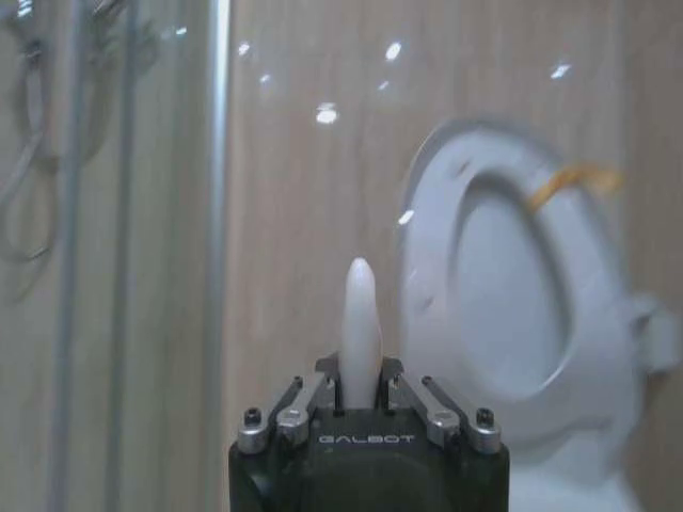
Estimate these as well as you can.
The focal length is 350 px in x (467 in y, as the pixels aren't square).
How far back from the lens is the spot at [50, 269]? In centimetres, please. Close to 87.5 centimetres.
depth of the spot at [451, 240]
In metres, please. I'd say 0.600 metres.
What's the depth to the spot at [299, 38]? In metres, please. The camera is 0.952 metres from the spot at [299, 38].
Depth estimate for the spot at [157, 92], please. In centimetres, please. Roughly 78.9 centimetres.
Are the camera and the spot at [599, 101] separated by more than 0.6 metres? yes
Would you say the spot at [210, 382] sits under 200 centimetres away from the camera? yes
